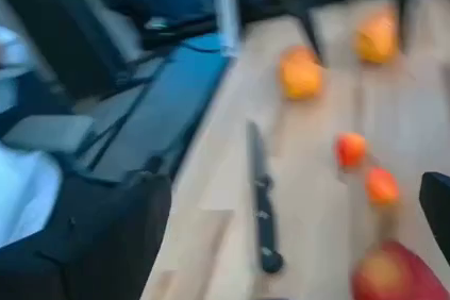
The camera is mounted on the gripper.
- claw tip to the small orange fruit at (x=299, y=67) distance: 33.7 cm
